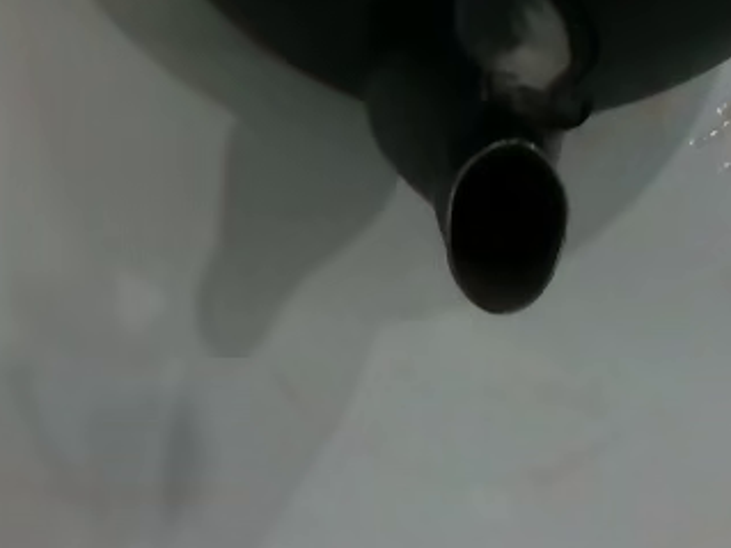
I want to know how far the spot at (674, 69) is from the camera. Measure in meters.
0.224 m
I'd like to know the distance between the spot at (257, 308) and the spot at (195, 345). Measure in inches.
0.5 in
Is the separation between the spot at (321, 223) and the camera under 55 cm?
Yes
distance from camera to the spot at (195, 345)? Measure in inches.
9.7 in
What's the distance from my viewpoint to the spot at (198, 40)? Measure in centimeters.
26.3 cm
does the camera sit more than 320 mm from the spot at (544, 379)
No
